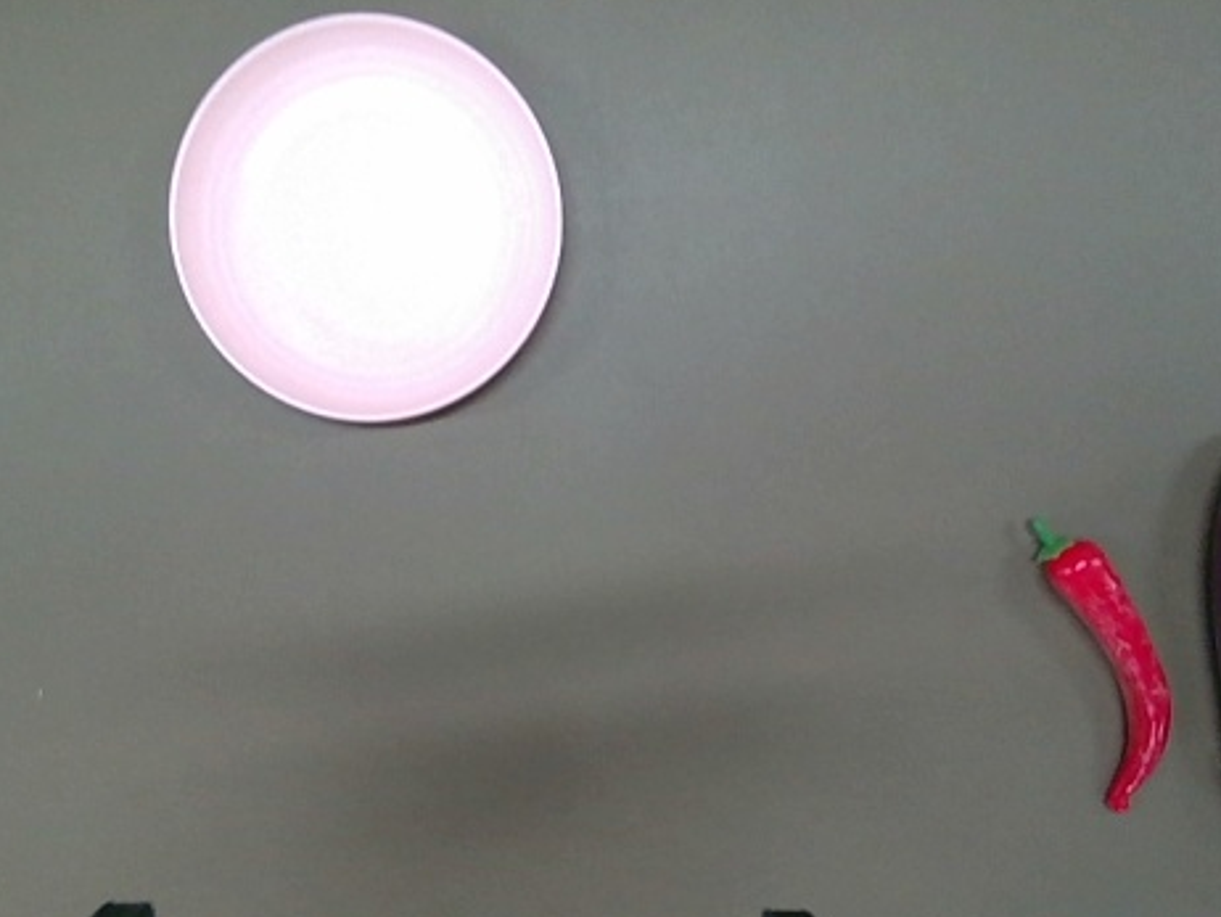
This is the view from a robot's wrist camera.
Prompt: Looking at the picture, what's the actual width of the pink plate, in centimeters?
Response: 19.9 centimeters

